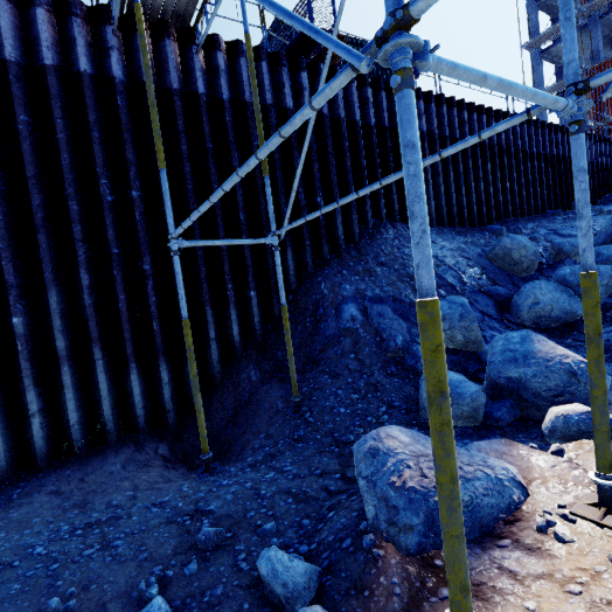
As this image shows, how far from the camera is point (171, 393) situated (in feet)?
22.6

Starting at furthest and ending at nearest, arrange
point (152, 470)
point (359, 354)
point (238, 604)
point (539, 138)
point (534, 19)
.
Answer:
point (534, 19) → point (539, 138) → point (359, 354) → point (152, 470) → point (238, 604)

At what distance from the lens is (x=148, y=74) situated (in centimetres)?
486

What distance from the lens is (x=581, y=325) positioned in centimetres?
731

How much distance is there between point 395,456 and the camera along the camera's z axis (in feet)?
8.94

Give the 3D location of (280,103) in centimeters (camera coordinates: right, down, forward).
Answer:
(-56, -451, 857)

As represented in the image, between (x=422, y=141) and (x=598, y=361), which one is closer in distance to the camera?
(x=598, y=361)

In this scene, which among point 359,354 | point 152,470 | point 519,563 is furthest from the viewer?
point 359,354

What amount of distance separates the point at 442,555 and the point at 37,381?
6.25m

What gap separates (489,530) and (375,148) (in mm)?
9257

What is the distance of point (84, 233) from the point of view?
6354 millimetres

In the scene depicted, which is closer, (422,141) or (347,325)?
(347,325)

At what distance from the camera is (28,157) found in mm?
5966

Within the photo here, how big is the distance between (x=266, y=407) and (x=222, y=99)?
616 cm

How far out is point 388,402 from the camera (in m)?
5.60

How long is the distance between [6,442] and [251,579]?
16.7 feet

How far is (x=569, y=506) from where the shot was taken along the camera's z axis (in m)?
2.59

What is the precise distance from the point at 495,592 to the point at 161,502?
356cm

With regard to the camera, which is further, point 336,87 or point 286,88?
point 286,88

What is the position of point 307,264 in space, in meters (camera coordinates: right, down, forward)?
(0.04, -0.94, 8.62)

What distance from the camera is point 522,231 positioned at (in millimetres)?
11293

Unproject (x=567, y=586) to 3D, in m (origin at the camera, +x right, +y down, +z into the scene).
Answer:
(1.41, 1.52, 1.96)

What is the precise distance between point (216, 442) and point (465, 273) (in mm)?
6597
